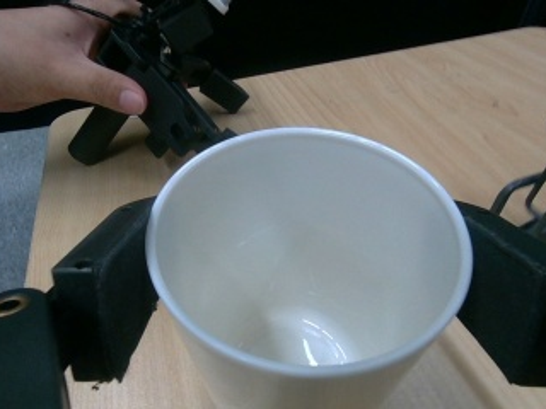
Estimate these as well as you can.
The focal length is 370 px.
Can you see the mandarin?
nope
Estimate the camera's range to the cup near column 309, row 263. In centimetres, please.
That's 14.4 centimeters.
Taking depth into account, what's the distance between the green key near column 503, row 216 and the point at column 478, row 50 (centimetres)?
I can't tell, because I don't see any green key.
